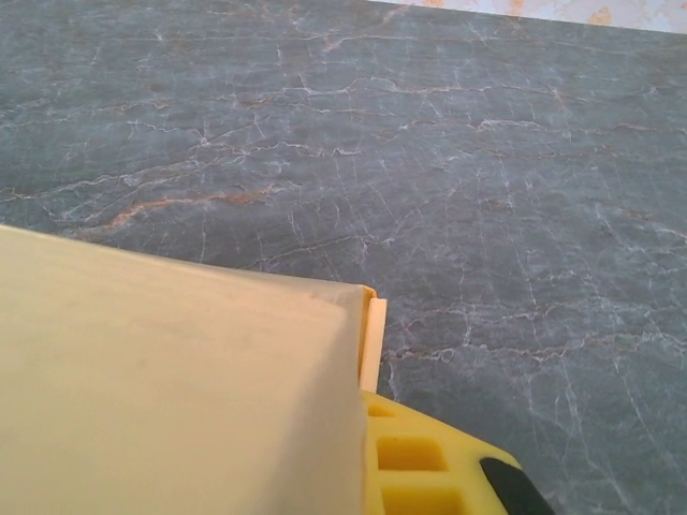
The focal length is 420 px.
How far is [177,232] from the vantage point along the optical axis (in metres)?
0.21

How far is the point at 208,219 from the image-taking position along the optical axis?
0.22m

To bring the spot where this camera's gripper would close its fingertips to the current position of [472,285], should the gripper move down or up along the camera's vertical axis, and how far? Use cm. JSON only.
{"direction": "up", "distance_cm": 2.0}

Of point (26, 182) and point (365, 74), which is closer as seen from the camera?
point (26, 182)

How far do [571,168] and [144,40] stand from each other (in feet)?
1.07

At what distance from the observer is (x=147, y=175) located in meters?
0.24

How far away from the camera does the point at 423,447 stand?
72 millimetres

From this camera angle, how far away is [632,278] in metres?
0.20

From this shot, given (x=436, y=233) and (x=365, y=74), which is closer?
(x=436, y=233)

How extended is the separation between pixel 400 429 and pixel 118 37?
1.259ft

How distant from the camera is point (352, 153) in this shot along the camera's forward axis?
24.8 centimetres

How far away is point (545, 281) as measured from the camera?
19.5 centimetres

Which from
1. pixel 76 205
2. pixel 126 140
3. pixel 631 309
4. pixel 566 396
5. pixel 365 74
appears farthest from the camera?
pixel 365 74

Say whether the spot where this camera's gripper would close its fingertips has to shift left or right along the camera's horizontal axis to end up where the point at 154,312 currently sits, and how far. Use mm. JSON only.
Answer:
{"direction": "left", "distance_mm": 78}

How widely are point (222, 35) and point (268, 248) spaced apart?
0.724 ft

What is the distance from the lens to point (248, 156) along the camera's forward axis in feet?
0.81

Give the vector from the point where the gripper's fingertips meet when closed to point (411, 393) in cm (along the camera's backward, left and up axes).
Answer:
(-7.2, -2.5, -2.0)

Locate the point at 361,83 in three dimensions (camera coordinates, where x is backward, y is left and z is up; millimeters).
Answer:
(-292, -9, 119)

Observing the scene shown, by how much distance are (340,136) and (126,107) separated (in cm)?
14.7

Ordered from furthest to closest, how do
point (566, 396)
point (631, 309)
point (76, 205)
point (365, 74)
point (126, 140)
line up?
1. point (365, 74)
2. point (126, 140)
3. point (76, 205)
4. point (631, 309)
5. point (566, 396)

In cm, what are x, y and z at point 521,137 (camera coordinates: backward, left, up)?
(-25.7, -10.6, 7.1)

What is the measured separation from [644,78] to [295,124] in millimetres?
249

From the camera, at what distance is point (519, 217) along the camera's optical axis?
219 millimetres

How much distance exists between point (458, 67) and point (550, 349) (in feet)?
0.72

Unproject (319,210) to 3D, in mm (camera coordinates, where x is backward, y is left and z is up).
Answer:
(-222, 15, 23)

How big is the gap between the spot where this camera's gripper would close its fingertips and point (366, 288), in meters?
0.10

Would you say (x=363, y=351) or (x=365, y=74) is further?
(x=365, y=74)
